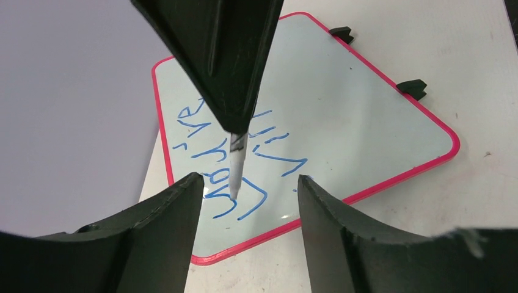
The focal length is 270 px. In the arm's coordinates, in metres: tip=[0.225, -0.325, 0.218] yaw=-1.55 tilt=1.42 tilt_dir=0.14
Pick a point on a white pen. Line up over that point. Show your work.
White pen: at (238, 138)
Going straight down, the gripper lands at: (370, 234)
Offset right in the picture: about 0.002 m
Offset up in the picture: about 0.021 m
Picture right, in the arm's axes = (cos(yaw), sin(yaw)) = (cos(-1.55), sin(-1.55)) = (0.021, -1.000)
Picture up, in the arm's axes = (-sin(yaw), cos(yaw)) = (1.000, 0.021)
Move = offset right * picture right + offset up * picture up = 0.002 * (0.021, -1.000) + 0.021 * (1.000, 0.021) = (0.021, -0.002) m
New position = tip + move = (0.225, -0.325) + (0.021, -0.002) = (0.246, -0.327) m
Length of the move = sqrt(0.021^2 + (-0.002)^2) = 0.021 m
Already lined up (within 0.02 m)? 0.021 >= 0.02, so no
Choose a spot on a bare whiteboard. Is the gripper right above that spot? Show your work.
Bare whiteboard: at (342, 131)
Going straight down, the gripper lands at: (370, 234)
Offset right in the picture: about 0.013 m (as if seen from straight overhead; perspective puts the point's pixel left of the landing spot)
Offset up in the picture: about 0.094 m
Picture right, in the arm's axes = (cos(yaw), sin(yaw)) = (cos(-1.55), sin(-1.55)) = (0.021, -1.000)
Picture up, in the arm's axes = (-sin(yaw), cos(yaw)) = (1.000, 0.021)
Move = offset right * picture right + offset up * picture up = 0.013 * (0.021, -1.000) + 0.094 * (1.000, 0.021) = (0.094, -0.011) m
New position = tip + move = (0.225, -0.325) + (0.094, -0.011) = (0.319, -0.336) m
Length of the move = sqrt(0.094^2 + (-0.011)^2) = 0.095 m
Lined up (within 0.02 m)? 0.095 >= 0.02, so no
